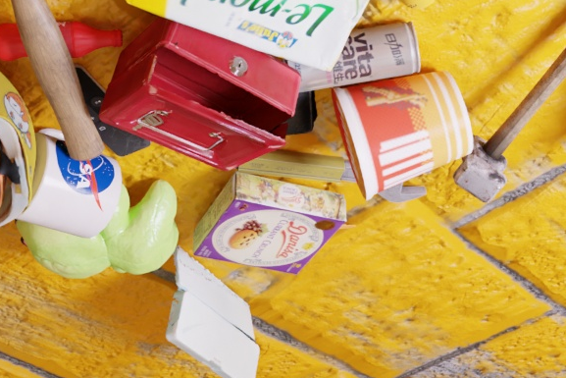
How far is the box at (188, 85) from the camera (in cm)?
87.1
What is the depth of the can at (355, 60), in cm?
91.4
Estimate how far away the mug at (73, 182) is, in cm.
95.8
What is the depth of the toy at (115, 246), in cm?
106.4
